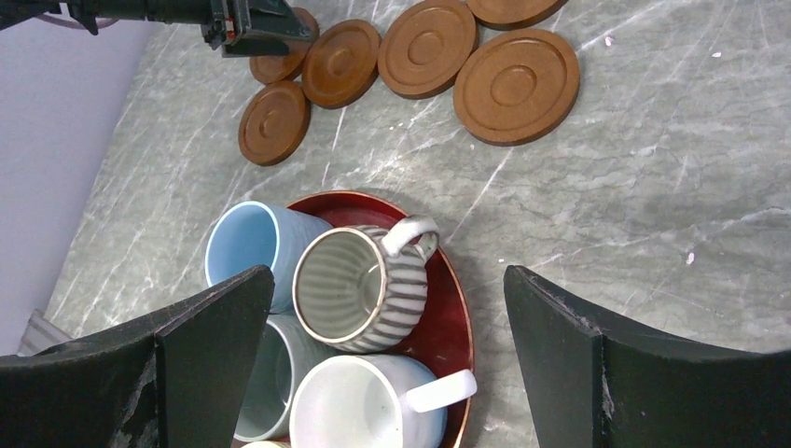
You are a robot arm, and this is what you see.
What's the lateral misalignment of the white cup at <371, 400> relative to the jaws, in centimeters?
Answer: 1.9 cm to the left
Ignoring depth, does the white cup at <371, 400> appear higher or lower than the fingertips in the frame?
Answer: Lower
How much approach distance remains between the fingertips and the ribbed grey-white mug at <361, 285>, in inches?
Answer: About 4.4 in
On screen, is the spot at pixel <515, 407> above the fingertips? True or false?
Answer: False
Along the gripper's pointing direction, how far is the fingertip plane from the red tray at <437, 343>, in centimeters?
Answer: About 5.8 cm
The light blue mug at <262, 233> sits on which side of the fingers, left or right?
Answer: Left
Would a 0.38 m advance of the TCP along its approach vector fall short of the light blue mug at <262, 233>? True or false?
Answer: False
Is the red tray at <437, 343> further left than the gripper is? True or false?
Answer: False
